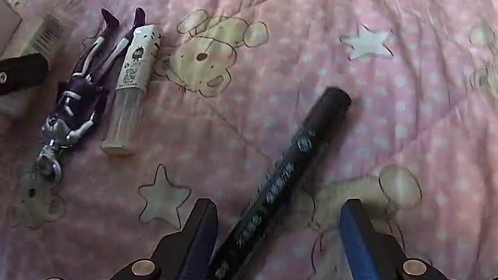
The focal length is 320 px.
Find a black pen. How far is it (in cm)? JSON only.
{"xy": [325, 117], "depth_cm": 13.2}
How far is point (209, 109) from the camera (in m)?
0.152
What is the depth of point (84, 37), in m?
0.194
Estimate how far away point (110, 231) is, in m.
0.128
